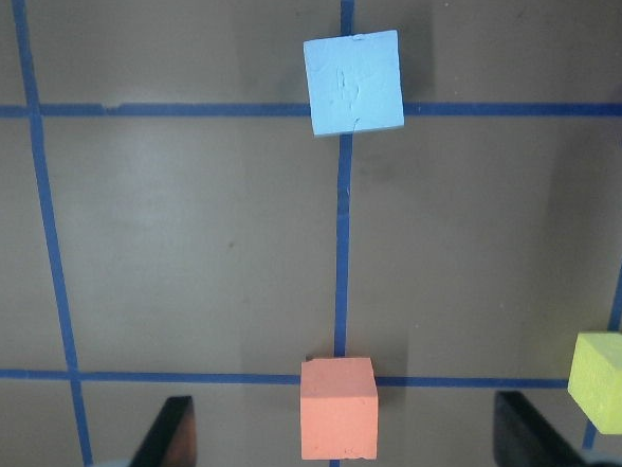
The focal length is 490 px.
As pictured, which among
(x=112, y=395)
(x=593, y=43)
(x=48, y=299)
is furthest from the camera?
(x=112, y=395)

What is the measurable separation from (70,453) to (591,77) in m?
0.569

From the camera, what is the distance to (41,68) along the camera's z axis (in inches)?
14.55

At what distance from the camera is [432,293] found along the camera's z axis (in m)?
0.422

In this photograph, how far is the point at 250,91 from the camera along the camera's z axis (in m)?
0.373

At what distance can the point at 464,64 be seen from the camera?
364mm

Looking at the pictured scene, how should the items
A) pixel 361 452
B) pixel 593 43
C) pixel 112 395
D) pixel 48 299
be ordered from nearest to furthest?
pixel 593 43, pixel 361 452, pixel 48 299, pixel 112 395

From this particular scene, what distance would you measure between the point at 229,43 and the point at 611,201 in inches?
12.75

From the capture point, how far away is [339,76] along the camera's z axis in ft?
1.026

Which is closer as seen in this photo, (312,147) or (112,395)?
(312,147)

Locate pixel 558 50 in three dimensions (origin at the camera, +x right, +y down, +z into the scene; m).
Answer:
(0.181, -0.134, 0.360)

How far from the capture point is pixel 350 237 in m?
0.408

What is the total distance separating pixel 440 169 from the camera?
1.277ft

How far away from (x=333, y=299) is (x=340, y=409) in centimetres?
9.0

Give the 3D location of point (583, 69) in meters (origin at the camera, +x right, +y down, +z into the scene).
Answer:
(0.201, -0.121, 0.363)

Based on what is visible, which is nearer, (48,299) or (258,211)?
(258,211)

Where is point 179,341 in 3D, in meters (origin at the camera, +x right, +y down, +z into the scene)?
(-0.118, 0.097, 0.441)

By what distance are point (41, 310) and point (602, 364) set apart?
1.556ft

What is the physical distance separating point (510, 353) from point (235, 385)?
0.249m

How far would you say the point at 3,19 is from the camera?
35.9cm

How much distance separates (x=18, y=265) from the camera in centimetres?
42.1

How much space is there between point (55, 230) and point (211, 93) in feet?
0.580
